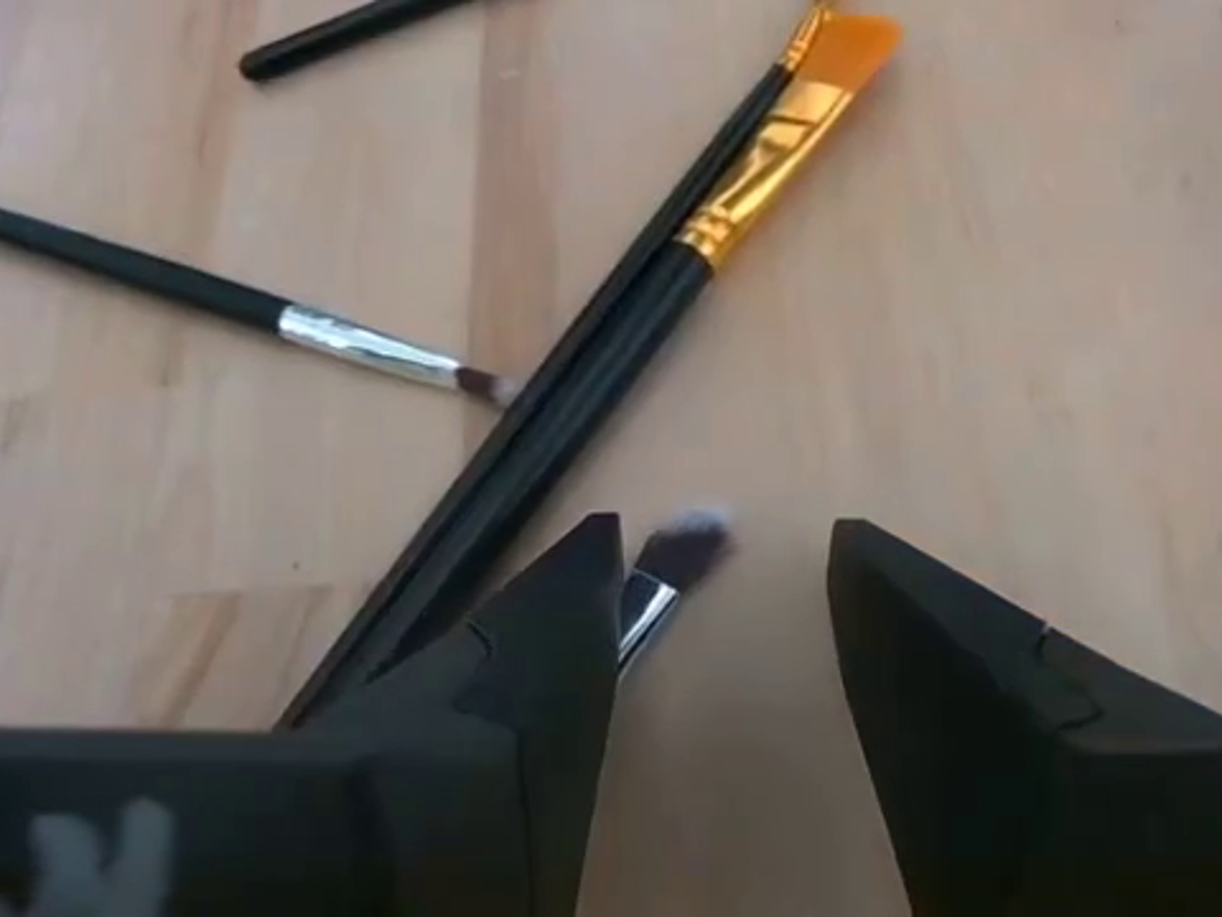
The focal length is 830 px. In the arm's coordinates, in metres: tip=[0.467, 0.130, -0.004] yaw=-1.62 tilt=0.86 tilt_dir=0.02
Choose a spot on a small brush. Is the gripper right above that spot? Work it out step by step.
Small brush: at (647, 607)
Spot straight below the gripper: (739, 604)
Offset right in the image ≈ -0.012 m
Offset up in the image ≈ -0.001 m
Image right, in the arm's axes = (cos(yaw), sin(yaw)) = (cos(-1.62), sin(-1.62)) = (-0.049, -0.999)
Image up, in the arm's axes = (-sin(yaw), cos(yaw)) = (0.999, -0.049)
Move = offset right × image right + offset up × image up = -0.012 × (-0.049, -0.999) + (-0.001) × (0.999, -0.049) = (0.000, 0.012) m
New position = tip + move = (0.467, 0.130) + (0.000, 0.012) = (0.467, 0.142) m
Distance to move = √(0.000² + 0.012²) = 0.012 m
Lined up (within 0.02 m)? 0.012 < 0.02, so yes
